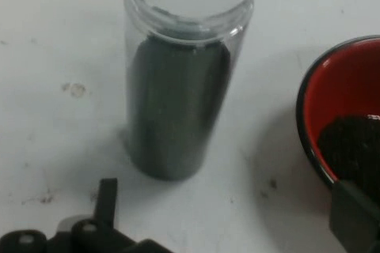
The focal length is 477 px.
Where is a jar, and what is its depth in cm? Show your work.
Position in the image: (182, 75)
Endpoints: (125, 46), (237, 59)
Size in the image = sqrt((237 - 125)**2 + (59 - 46)**2) = 113 px
True size ~ 5.9 cm
Depth = focal length * true size / size in the image = 477 * 5.9 / 113 = 24.9 cm
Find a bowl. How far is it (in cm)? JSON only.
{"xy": [355, 115], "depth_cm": 37.6}
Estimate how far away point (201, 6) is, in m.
0.219
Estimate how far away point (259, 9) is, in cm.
44.8
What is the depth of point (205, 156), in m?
0.357
